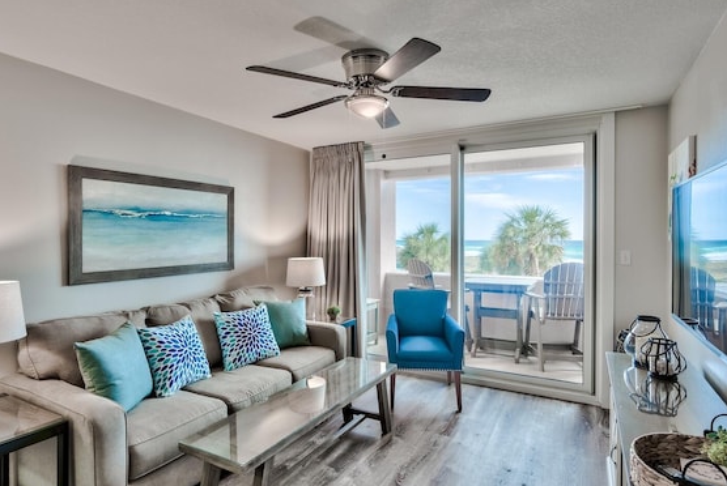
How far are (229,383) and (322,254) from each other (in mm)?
2148

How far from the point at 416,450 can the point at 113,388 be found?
187 cm

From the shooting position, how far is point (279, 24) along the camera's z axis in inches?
79.9

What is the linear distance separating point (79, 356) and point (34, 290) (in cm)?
62

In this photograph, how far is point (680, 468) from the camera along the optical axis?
1.25 m

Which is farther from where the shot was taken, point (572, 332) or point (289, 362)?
point (572, 332)

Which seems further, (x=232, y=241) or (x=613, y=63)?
(x=232, y=241)

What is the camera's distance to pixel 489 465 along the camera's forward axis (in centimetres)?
260

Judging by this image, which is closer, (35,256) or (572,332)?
(35,256)

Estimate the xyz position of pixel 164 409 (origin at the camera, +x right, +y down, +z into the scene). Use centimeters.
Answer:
(-107, 90, 223)

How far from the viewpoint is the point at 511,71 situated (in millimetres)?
2616

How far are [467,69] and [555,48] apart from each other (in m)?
0.48

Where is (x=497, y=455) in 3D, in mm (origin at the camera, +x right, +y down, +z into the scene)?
(864, 1375, 2726)

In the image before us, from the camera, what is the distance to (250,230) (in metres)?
4.04

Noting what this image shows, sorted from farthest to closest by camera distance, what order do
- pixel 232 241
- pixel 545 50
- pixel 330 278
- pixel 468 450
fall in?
pixel 330 278 → pixel 232 241 → pixel 468 450 → pixel 545 50

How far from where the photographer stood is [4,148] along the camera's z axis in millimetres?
2329

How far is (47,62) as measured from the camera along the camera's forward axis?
2.44 meters

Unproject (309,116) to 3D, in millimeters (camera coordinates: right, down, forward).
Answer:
(-450, -1037, 3515)

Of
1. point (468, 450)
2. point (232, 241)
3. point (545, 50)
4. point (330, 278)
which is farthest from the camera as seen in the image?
point (330, 278)

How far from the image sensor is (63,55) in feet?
7.69

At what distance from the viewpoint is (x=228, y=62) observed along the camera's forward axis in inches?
96.0

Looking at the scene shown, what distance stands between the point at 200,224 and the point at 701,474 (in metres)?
3.34

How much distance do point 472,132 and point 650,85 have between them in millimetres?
1432
